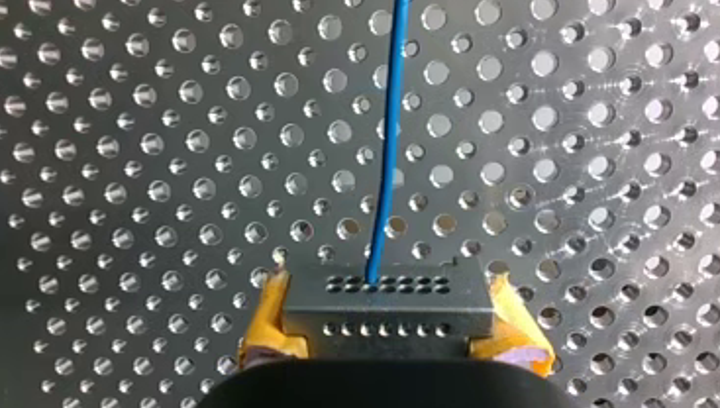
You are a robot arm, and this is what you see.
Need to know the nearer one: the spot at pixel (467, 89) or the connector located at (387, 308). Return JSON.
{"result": "connector located at (387, 308)"}
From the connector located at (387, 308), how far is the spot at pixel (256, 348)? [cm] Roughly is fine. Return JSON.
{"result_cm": 3}
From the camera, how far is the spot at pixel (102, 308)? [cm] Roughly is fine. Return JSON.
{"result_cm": 27}
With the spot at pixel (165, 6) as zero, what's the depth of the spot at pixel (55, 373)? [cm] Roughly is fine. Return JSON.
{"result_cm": 4}
